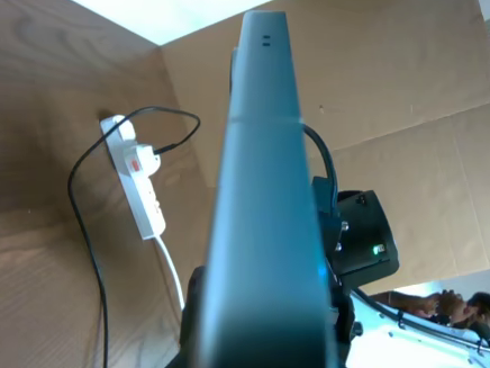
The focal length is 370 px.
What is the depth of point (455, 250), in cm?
91.5
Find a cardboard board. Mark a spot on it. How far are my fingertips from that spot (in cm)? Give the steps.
Where the fingertips would meet: at (250, 302), depth ≈ 9.5 cm
Cardboard board: at (437, 168), depth ≈ 90.3 cm
Ahead = object depth - fingertip depth = 90.3 - 9.5 = 80.8 cm
Right of the fingertips ≈ 45.5 cm
Down from the fingertips ≈ -4.6 cm
Distance = sqrt(ahead^2 + right^2 + down^2) = sqrt(80.8^2 + 45.5^2 + (-4.6)^2) = 92.8 cm
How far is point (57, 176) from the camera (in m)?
0.45
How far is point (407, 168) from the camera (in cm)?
91.4
